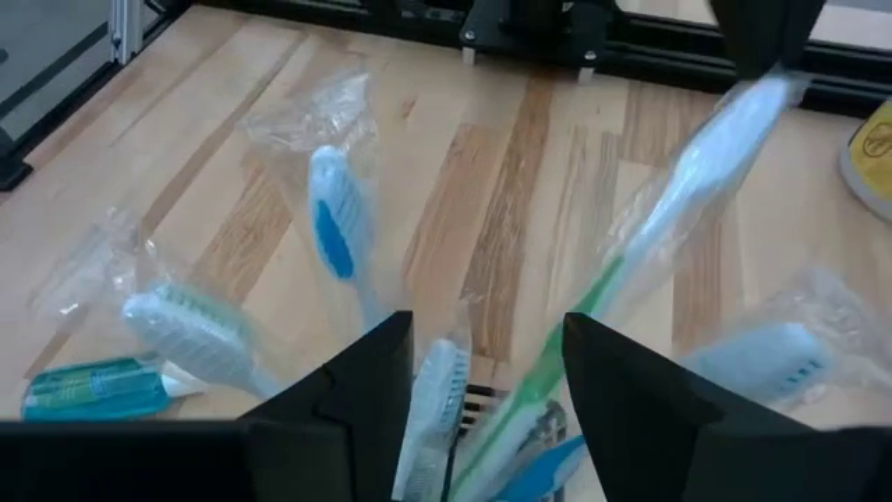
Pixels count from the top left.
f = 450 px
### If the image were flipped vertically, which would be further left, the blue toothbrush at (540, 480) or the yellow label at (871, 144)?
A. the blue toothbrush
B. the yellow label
A

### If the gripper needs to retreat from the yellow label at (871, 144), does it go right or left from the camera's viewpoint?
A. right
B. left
B

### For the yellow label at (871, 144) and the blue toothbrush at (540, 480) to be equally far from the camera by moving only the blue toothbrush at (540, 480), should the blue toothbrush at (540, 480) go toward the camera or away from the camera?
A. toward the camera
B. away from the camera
B

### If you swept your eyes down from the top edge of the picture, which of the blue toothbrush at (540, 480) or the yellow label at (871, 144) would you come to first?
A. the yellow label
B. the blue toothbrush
A

